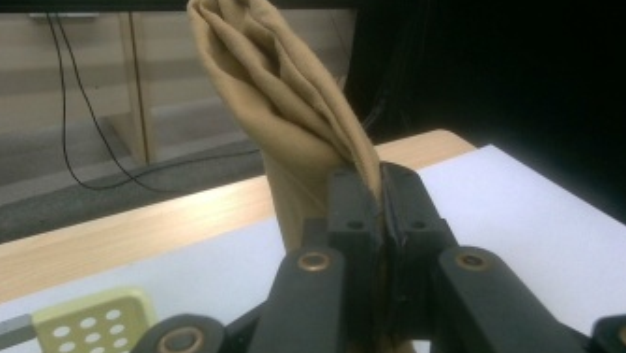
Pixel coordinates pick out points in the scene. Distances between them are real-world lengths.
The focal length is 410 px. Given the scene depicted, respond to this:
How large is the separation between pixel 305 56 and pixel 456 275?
0.254 ft

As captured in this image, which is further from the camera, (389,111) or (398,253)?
(389,111)

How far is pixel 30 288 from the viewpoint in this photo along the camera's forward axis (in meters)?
0.39

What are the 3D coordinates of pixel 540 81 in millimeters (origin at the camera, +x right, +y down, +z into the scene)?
(673, -282, 1159)

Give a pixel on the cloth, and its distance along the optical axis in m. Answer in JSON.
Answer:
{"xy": [279, 88], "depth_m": 0.124}

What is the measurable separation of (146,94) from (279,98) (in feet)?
4.90

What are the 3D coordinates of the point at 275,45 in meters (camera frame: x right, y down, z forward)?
(-0.011, -0.040, 0.124)

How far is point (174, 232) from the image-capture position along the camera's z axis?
1.541ft

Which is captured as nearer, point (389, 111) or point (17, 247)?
point (17, 247)

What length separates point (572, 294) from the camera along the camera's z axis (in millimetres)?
444

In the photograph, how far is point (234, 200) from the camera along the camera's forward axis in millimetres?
528

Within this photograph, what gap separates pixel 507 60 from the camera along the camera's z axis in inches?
49.16

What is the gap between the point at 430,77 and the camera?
1546mm

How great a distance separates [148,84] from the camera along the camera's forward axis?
1459 mm

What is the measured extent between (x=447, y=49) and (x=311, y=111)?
1.49 m

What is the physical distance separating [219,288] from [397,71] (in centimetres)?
135.2

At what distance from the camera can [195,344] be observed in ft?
0.19

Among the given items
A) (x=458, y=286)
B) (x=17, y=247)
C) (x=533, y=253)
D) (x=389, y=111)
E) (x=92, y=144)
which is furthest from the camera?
(x=389, y=111)
